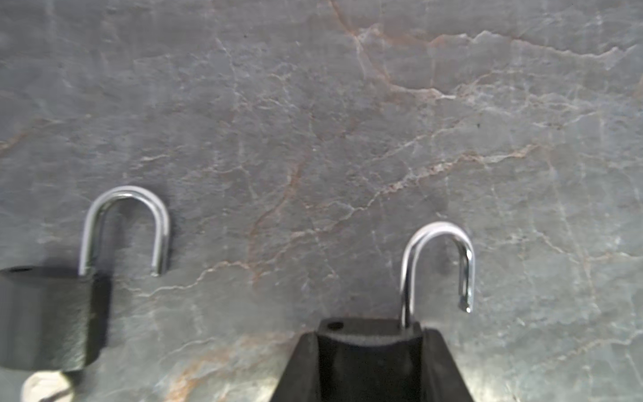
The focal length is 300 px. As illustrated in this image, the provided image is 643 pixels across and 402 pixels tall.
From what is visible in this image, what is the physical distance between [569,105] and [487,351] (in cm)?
9.1

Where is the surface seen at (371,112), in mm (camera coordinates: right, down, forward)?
(19, -31, 109)

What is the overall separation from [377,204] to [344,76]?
0.046 m

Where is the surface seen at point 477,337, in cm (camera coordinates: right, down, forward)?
(5.8, 4.7, 10.7)

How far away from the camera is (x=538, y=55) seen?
0.326 feet

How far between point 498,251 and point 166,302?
0.123 meters

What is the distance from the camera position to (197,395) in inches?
4.82

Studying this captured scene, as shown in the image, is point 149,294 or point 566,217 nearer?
point 566,217

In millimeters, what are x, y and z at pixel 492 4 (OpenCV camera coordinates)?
(64, -69, 101)

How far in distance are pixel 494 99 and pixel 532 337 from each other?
0.274ft

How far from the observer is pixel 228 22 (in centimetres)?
11.4

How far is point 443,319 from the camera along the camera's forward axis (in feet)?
0.357

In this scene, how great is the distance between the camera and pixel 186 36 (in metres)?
0.117

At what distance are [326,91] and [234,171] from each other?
44 millimetres

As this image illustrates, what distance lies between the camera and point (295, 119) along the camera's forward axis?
11.3 cm

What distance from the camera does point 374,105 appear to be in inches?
4.27

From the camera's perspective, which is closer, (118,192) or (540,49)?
(540,49)

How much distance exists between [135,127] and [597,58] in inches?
6.84

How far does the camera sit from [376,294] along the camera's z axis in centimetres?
11.2

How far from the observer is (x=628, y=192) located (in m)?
0.097
